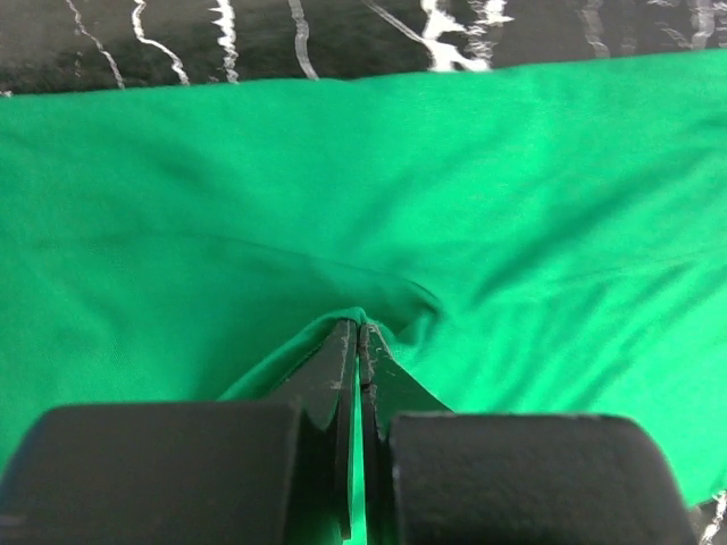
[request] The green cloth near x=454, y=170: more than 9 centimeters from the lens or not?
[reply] Yes.
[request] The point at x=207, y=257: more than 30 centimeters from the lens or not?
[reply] No.
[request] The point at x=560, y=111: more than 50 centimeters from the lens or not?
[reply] No.
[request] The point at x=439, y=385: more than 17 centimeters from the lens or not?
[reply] Yes.
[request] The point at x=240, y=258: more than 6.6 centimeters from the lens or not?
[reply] Yes.
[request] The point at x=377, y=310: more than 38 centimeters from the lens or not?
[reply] No.
